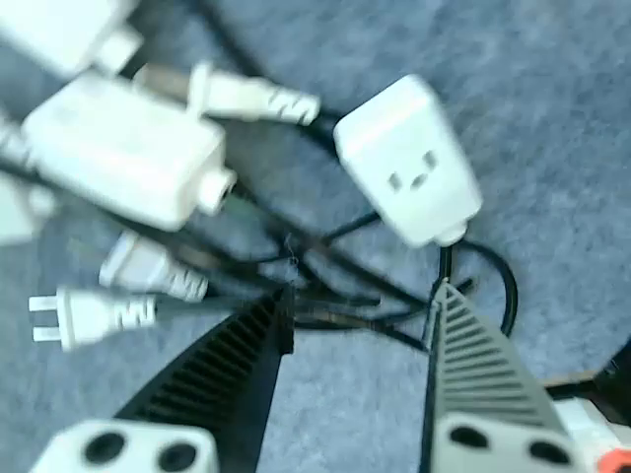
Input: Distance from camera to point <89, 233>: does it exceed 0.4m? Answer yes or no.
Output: No
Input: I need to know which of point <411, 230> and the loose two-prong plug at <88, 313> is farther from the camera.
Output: The loose two-prong plug at <88, 313>
